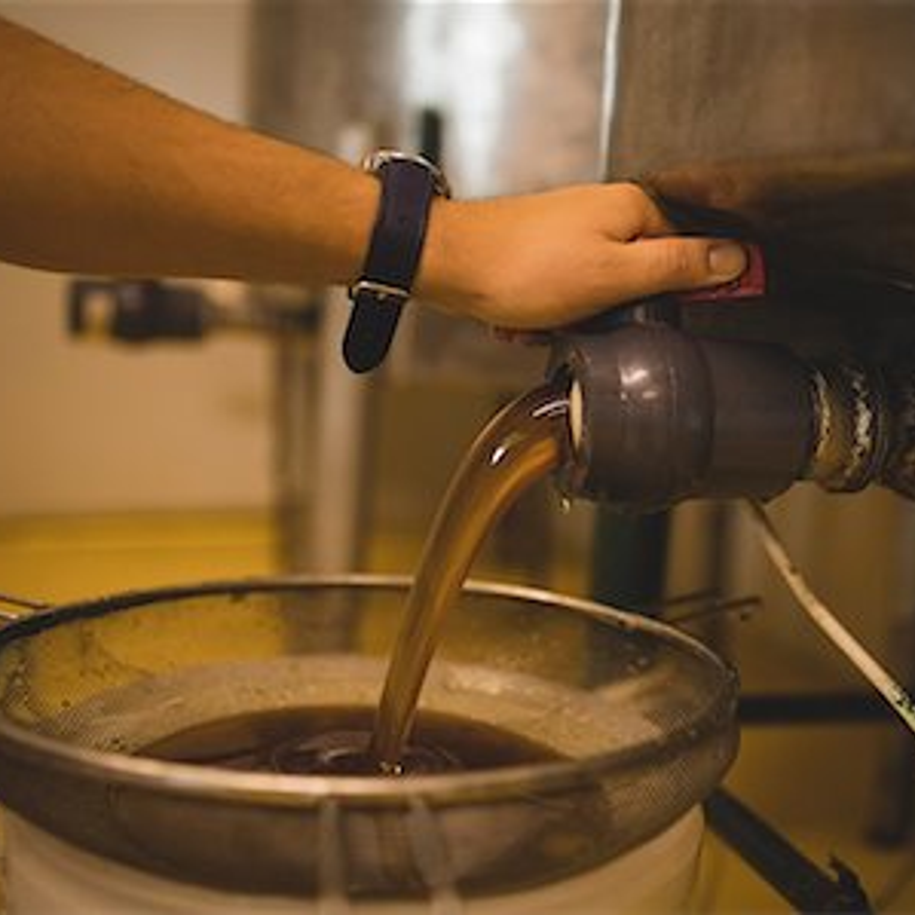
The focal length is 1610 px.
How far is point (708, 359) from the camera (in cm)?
61.2
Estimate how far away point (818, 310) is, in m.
0.714
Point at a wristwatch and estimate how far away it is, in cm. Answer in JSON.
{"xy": [390, 255], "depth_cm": 67.0}
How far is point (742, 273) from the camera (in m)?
0.660
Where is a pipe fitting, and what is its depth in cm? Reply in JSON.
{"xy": [742, 420], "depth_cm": 61.2}
